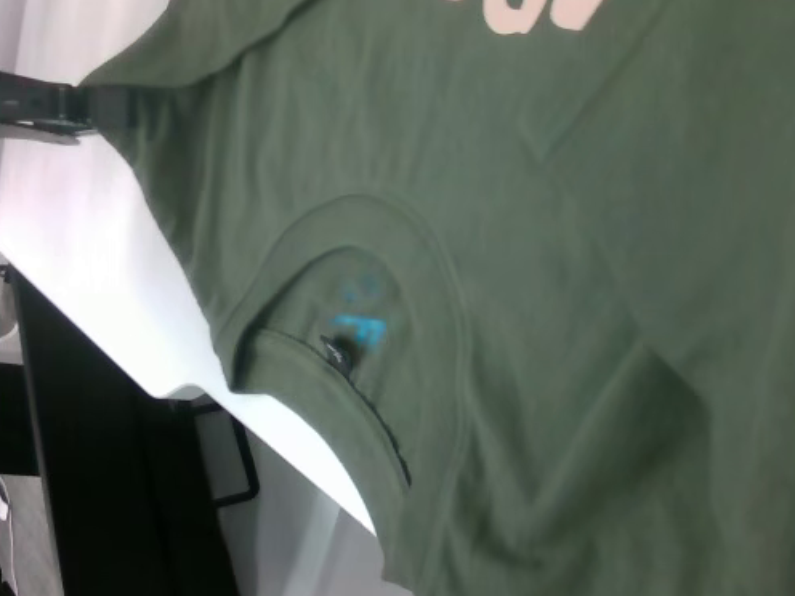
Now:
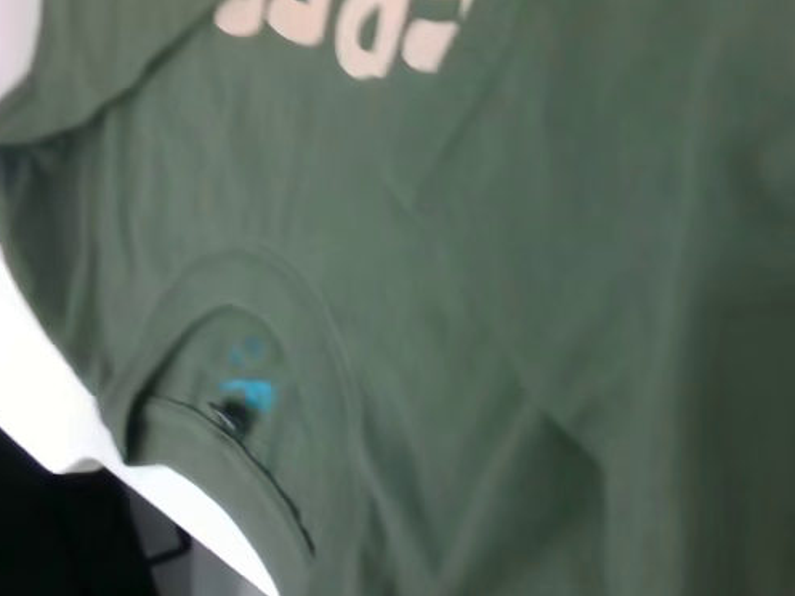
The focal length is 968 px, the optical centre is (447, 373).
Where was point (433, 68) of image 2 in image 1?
[581, 27]
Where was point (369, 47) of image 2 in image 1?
[517, 4]
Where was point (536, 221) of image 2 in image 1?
[669, 176]
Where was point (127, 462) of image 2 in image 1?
[232, 389]
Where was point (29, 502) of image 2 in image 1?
[114, 432]
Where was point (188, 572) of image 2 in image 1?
[254, 516]
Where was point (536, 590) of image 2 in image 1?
[631, 522]
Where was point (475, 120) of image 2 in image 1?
[617, 78]
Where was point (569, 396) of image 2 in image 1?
[686, 341]
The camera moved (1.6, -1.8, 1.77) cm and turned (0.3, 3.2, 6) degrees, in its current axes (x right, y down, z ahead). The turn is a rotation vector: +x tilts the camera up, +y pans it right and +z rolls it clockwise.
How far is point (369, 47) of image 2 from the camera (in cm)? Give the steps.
Match in image 1: (517, 4)
Lens distortion: small
With the camera's turn undone = (517, 4) rotated by (-0.3, -3.2, -6) degrees = (424, 8)
Parallax in x = 424 − 369 = 55 px
Pixels from centre = 424 − 447 = -23 px
Depth = (focal length × move right − pixels from centre × move ahead) ÷ parallax = (968 × 1.6 − (-23) × 1.77) ÷ 55 = (1548.8 − (-40.71)) ÷ 55 = 1589.51 ÷ 55 = 28.9 cm
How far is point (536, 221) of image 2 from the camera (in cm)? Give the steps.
Match in image 1: (669, 176)
Lens distortion: small
With the camera's turn undone = (669, 176) rotated by (-0.3, -3.2, -6) degrees = (591, 164)
Parallax in y = 164 − 221 = -57 px
Pixels from centre = 164 − 373 = -209 px
Depth = (focal length × move down − pixels from centre × move ahead) ÷ parallax = (968 × (-1.8) − (-209) × 1.77) ÷ (-57) = (-1742.4 − (-369.93)) ÷ (-57) = -1372.47 ÷ (-57) = 24.1 cm
